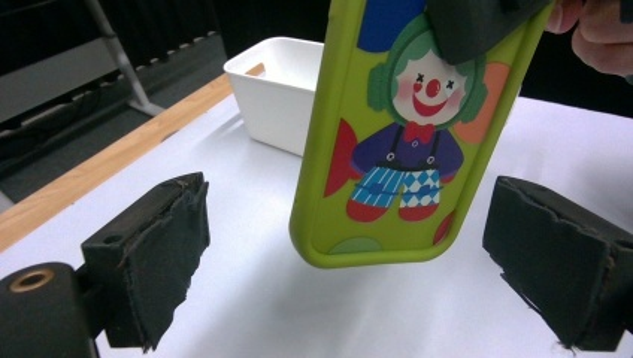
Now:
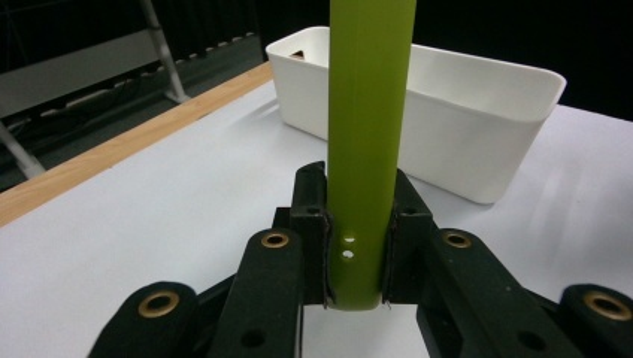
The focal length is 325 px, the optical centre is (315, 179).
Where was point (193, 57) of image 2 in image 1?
[154, 62]
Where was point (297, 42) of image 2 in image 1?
[257, 55]
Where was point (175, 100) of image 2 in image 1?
[140, 109]
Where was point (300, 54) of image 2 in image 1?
[261, 66]
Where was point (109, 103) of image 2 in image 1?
[70, 118]
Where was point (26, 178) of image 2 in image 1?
out of view
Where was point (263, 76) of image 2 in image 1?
[226, 87]
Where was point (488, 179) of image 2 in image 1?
hidden
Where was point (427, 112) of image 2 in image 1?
hidden
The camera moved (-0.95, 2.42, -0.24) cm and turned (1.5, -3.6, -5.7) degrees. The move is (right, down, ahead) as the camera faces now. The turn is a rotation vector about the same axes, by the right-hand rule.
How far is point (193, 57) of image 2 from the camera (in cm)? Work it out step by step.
In image 1: (154, 62)
Lens distortion: small
Corrected for the turn = (154, 62) rotated by (-1.5, 3.6, 5.7) degrees = (191, 61)
Disparity in y = 61 - 57 = 4 px, too small to triangulate
Depth by eye ≈ 224.0 cm
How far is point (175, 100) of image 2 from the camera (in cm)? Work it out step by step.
In image 1: (140, 109)
Lens distortion: small
Corrected for the turn = (140, 109) rotated by (-1.5, 3.6, 5.7) degrees = (173, 104)
Disparity in y = 104 - 100 = 4 px, too small to triangulate
Depth by eye ≈ 178.9 cm
